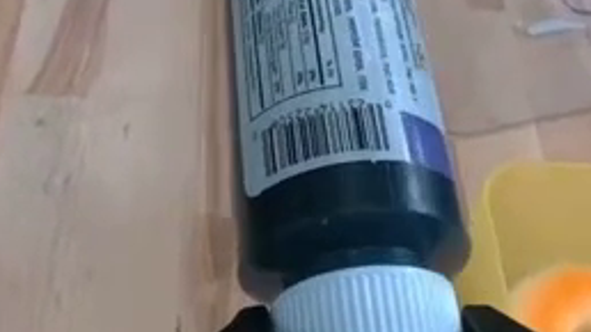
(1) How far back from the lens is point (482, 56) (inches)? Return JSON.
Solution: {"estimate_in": 16.1}
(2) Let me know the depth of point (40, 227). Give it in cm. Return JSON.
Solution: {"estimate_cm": 32.1}
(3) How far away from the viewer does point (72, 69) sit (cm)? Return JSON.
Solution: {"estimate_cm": 37.4}
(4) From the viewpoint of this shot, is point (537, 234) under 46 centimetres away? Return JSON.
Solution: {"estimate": true}
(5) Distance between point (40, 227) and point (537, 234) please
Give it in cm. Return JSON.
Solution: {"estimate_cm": 21.2}
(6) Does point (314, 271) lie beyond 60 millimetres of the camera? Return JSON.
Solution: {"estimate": true}
